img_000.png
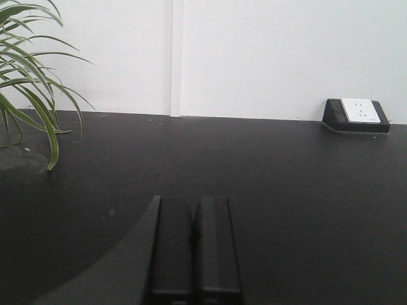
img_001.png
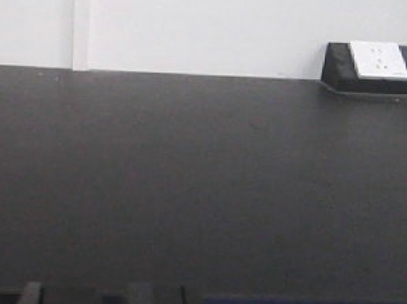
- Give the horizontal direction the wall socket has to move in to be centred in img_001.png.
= left
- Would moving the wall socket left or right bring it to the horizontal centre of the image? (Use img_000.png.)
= left
